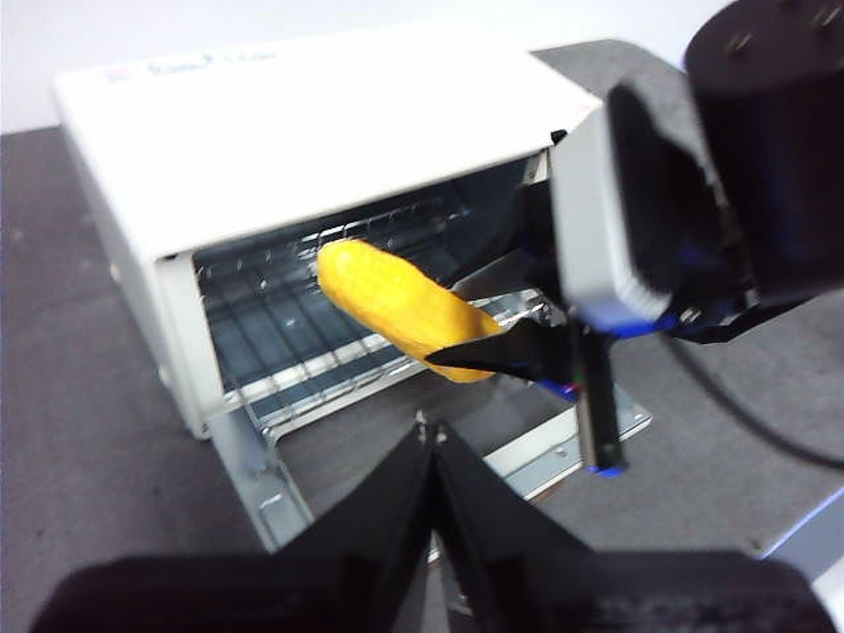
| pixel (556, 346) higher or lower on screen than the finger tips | higher |
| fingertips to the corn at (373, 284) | 168 mm |
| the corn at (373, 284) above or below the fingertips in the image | above |
